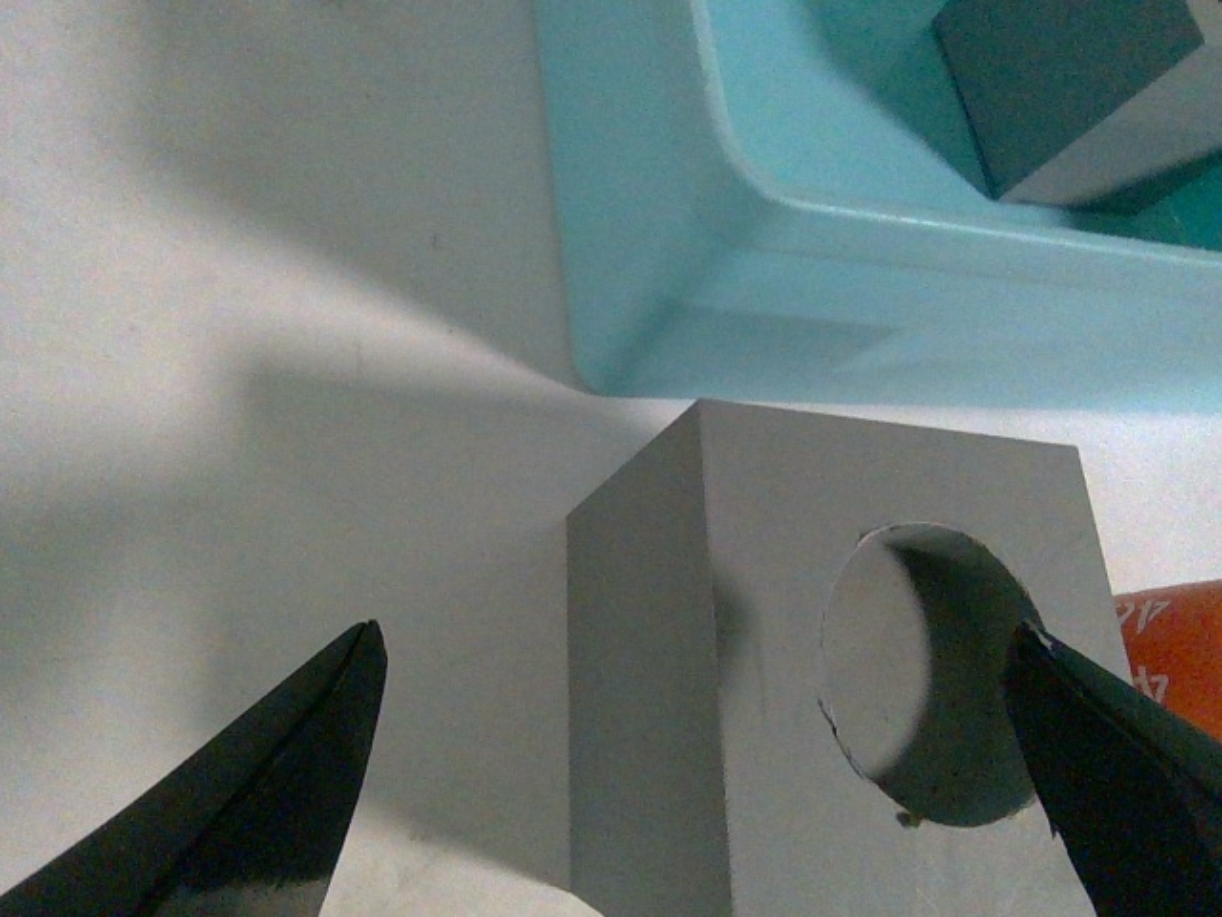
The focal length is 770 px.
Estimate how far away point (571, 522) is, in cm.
19.3
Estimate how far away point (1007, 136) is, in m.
0.286
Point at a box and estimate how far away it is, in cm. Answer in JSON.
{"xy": [804, 587], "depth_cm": 12.4}
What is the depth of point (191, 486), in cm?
17.1
